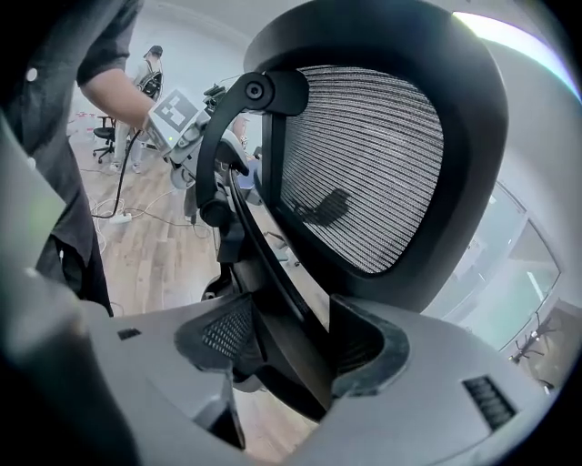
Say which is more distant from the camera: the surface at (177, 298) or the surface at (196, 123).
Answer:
the surface at (177, 298)
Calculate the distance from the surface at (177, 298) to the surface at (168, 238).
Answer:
552 millimetres
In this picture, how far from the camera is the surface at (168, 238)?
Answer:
945 millimetres
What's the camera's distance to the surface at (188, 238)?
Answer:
1083 millimetres
